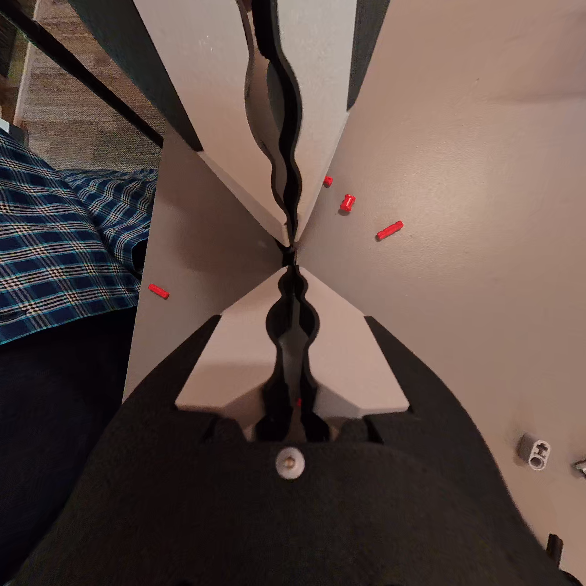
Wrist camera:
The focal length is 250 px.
1. depth from camera for point (491, 223)
(in centimetres) Answer in JSON.
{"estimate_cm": 14.0}
2. Is point (158, 378) more than 8.9 cm from where the picture was taken? Answer in JSON.
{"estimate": false}
3. Answer this for the image: point (410, 14) closer to the camera than point (125, 467)? Answer in JSON.
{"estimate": false}
4. For this photo, is point (27, 35) or point (47, 290) closer to the camera? Answer in JSON.
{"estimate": "point (47, 290)"}
5. Check whether the distance from the camera to point (552, 10) is below 30 cm. Answer in JSON.
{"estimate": true}
6. Not the pixel distance, the real one: how far is point (158, 378) from point (491, 223) in centimetres? Answer in JSON.
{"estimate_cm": 17.8}
7. How far do you reckon point (125, 467) is from point (47, 290) in centimetres? Answer in JSON.
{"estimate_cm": 17.1}
